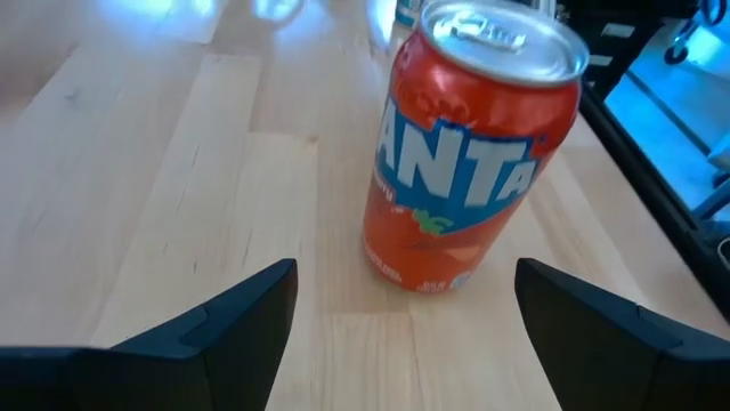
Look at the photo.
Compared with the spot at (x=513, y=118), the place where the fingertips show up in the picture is lower.
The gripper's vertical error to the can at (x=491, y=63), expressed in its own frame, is 59 millimetres up.
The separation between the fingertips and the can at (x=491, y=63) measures 66 millimetres.
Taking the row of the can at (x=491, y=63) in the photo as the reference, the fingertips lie below it.
